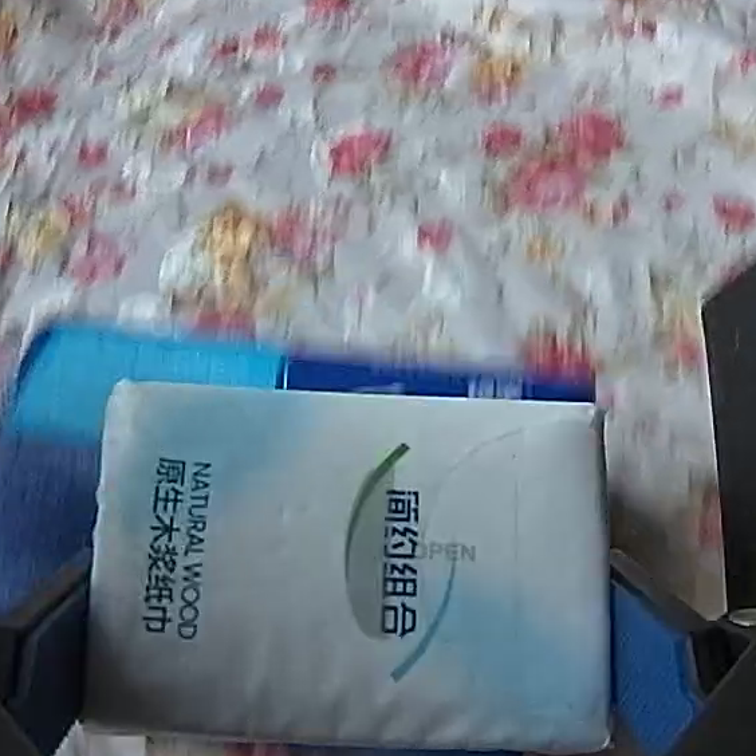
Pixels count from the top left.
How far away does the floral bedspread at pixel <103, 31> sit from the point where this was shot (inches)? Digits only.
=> 18
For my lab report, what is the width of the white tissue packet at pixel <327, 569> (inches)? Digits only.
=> 2
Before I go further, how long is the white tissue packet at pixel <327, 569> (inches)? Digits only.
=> 3
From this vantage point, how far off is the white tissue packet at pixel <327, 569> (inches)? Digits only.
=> 5
